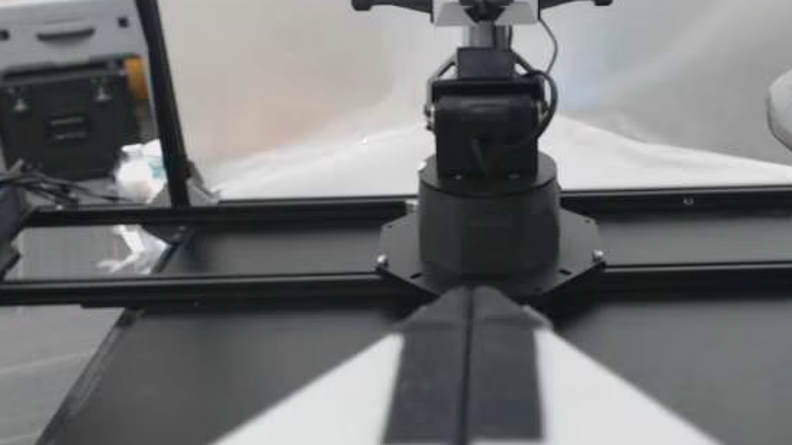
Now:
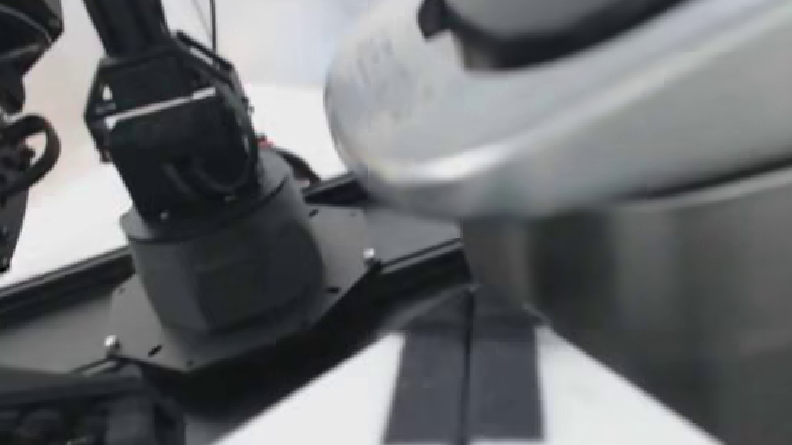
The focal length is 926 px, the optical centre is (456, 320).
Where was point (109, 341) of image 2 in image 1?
[381, 258]
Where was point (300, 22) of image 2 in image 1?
[579, 58]
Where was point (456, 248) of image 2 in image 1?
[667, 270]
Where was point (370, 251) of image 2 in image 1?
[599, 252]
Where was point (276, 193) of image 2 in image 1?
[544, 186]
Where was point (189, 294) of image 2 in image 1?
[455, 241]
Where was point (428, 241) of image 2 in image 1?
[645, 258]
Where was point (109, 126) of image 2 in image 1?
[442, 97]
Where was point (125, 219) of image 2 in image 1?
[425, 169]
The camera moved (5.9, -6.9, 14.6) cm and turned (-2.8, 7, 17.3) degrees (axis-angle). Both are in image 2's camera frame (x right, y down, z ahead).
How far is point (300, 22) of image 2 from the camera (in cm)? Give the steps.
Match in image 1: (579, 58)
Lens distortion: small
Corrected for the turn = (579, 58) rotated by (2.8, -7, -17.3) degrees = (377, 2)
Shift in x = 377 - 300 = 77 px
Pixels from centre = 377 - 456 = -79 px
Depth = (focal length · move right - pixels from centre · move ahead) / shift = (926 · 5.9 - (-79) · 14.6) / 77 = (5463.4 - (-1153.4)) / 77 = 6616.8 / 77 = 85.9 cm
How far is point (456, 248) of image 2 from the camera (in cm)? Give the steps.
Match in image 1: (667, 270)
Lens distortion: small
Corrected for the turn = (667, 270) rotated by (2.8, -7, -17.3) degrees = (522, 183)
Shift in x = 522 - 456 = 66 px
Pixels from centre = 522 - 456 = 66 px
Depth = (focal length · move right - pixels from centre · move ahead) / shift = (926 · 5.9 - 66 · 14.6) / 66 = (5463.4 - 963.6) / 66 = 4499.8 / 66 = 68.2 cm
